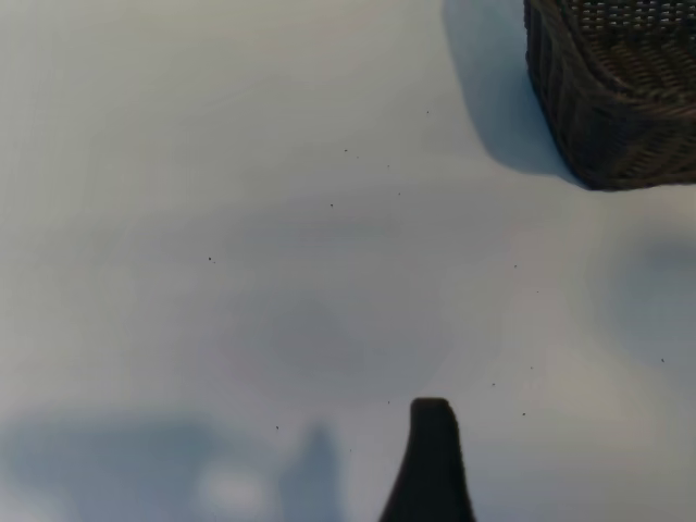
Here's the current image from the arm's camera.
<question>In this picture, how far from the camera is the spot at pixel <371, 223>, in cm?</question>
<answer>34.0 cm</answer>
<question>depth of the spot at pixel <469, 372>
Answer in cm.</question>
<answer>29.6 cm</answer>
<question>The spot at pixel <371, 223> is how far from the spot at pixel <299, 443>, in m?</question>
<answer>0.133 m</answer>
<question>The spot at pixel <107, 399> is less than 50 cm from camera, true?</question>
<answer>yep</answer>
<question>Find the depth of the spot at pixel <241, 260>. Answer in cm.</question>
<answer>32.2 cm</answer>
